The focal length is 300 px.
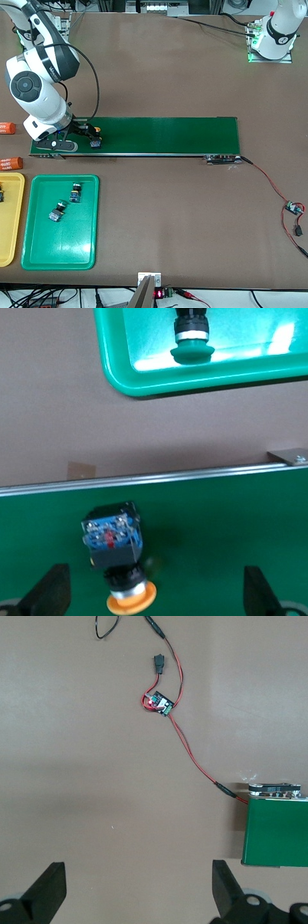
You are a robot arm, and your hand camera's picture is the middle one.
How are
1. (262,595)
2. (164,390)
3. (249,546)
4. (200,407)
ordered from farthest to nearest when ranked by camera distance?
(200,407)
(164,390)
(249,546)
(262,595)

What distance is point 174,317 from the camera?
0.273 meters

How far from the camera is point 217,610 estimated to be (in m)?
0.240

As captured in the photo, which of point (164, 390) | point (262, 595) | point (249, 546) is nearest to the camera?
point (262, 595)

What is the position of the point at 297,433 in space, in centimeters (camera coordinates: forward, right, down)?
(27.4, 13.8, -2.8)

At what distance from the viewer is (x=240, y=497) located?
221 mm

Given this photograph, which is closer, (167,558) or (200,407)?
(167,558)

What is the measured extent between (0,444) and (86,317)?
0.154 m

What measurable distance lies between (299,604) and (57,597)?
0.614ft

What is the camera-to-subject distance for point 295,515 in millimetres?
218

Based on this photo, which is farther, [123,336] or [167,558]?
[123,336]

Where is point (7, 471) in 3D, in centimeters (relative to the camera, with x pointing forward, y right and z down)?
(32.2, -15.3, 1.0)

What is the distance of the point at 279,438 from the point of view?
0.278m

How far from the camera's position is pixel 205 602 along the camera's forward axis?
0.786 feet

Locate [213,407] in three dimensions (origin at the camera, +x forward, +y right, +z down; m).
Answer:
(0.281, 0.057, -0.052)

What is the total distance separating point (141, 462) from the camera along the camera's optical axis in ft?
0.986

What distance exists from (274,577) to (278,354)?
0.197 metres

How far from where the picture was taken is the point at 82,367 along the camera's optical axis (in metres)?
0.292

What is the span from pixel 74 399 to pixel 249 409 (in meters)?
0.170

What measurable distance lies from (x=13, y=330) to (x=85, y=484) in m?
0.172

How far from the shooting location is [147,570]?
242 millimetres

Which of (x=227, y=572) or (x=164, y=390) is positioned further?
(x=164, y=390)

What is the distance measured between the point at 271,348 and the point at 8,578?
1.011 ft
